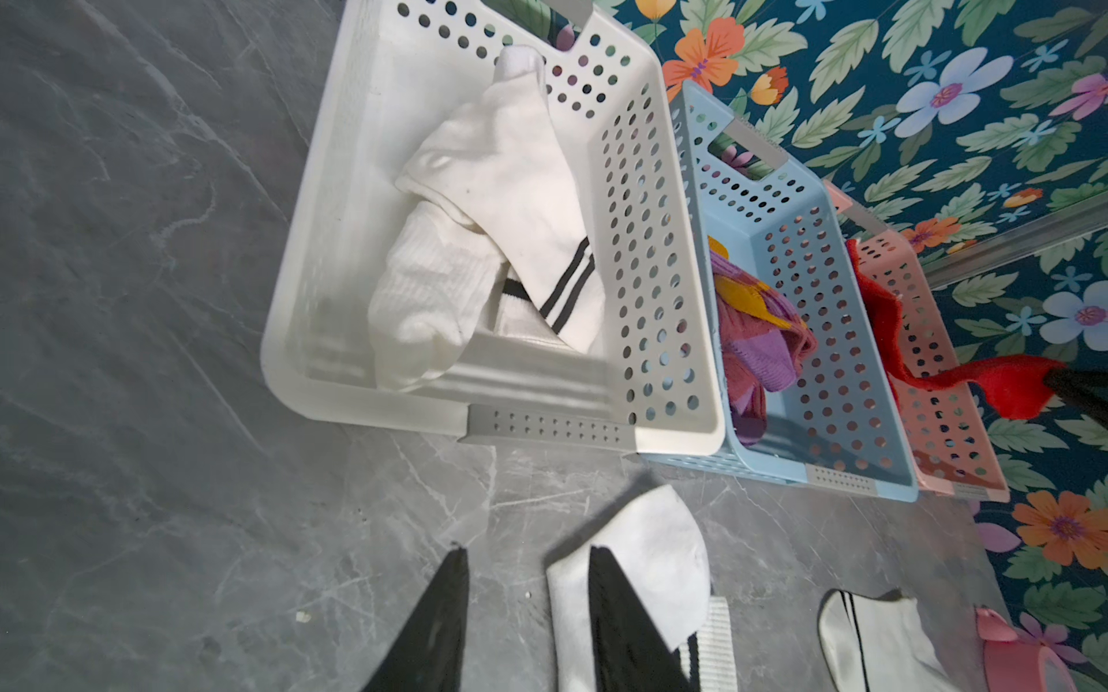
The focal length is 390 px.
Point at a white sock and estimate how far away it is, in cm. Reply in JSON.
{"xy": [444, 260], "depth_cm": 21.4}
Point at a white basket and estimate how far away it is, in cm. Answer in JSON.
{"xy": [417, 51], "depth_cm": 28.6}
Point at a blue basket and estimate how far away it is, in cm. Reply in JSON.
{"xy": [833, 443], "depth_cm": 33.8}
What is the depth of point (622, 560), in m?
0.232
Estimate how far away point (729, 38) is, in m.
0.359
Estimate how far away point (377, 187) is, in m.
0.242
